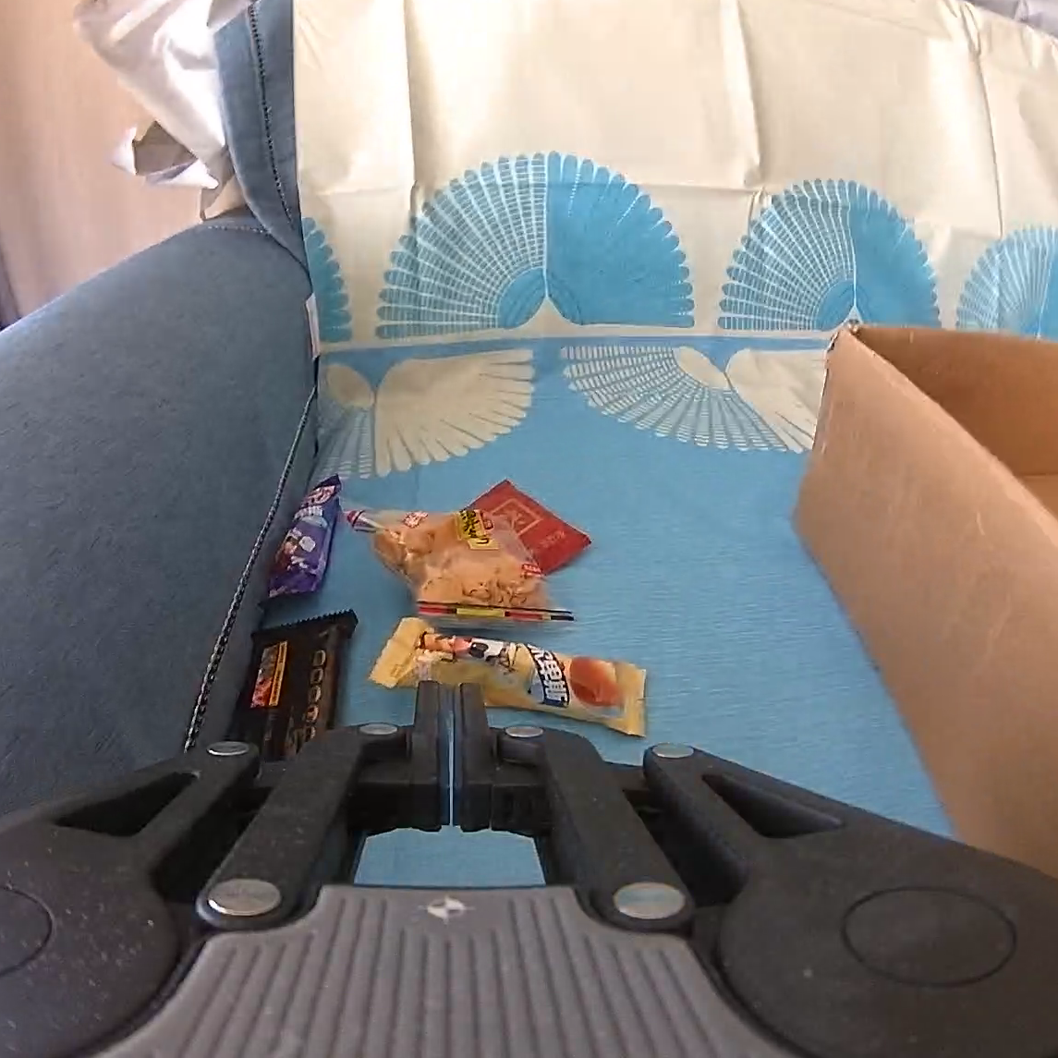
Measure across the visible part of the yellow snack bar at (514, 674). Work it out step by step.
Physical size: about 11.6 cm
Opposite edges: (382, 649), (644, 699)
Size in pixels = sqrt((644 - 382)^2 + (699 - 649)^2) = 267 px
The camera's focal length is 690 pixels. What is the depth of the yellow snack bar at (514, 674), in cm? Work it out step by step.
Depth = focal length * physical size / size in pixels = 690 * 11.6 / 267 = 30.0 cm
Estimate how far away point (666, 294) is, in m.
0.56
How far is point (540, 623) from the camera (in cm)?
33.2
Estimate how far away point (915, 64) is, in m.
0.46
